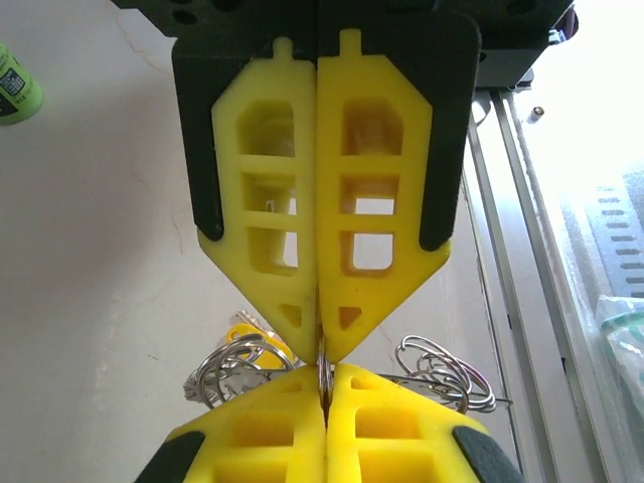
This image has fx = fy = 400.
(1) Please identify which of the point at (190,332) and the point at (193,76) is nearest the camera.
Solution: point at (193,76)
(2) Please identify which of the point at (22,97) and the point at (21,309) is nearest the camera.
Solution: point at (21,309)
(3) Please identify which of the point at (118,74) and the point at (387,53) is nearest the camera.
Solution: point at (387,53)
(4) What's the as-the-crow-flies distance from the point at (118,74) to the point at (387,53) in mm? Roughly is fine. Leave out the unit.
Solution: 375
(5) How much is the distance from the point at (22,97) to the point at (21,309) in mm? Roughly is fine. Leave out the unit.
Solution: 179
